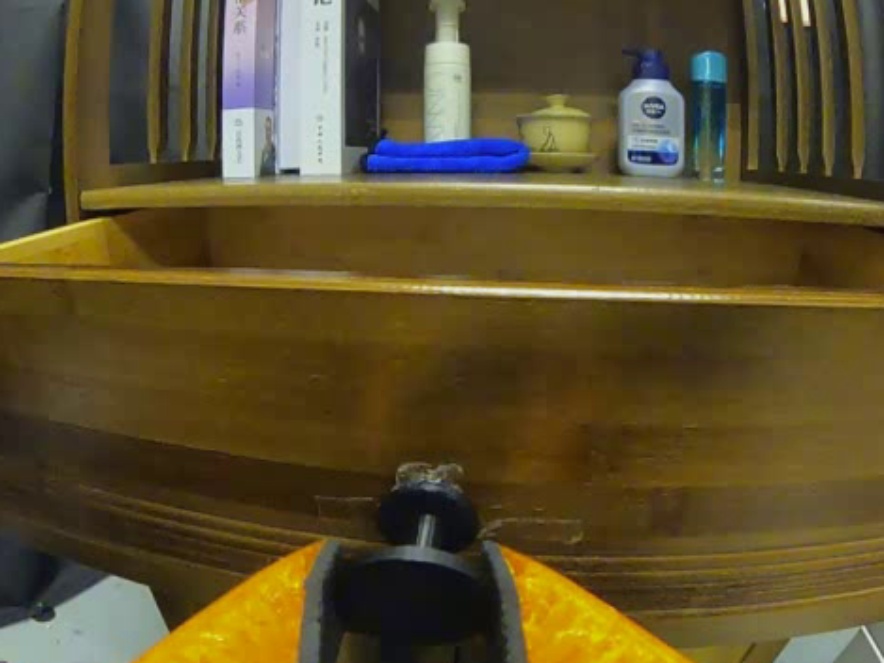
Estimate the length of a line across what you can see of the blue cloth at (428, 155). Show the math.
Actual span ≈ 13.0 cm
Edge pixels: (368, 155), (526, 155)
Span in the image = 526 - 368 = 158 px
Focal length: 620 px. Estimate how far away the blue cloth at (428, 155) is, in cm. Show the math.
Distance from the camera = focal length * actual span / span in the image = 620 * 13.0 / 158 = 51.0 cm
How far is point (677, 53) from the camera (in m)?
0.57
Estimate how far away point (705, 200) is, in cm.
29.4
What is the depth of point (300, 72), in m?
0.45
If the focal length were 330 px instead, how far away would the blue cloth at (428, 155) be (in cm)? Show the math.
Distance from the camera = focal length * actual span / span in the image = 330 * 13.0 / 158 = 27.2 cm
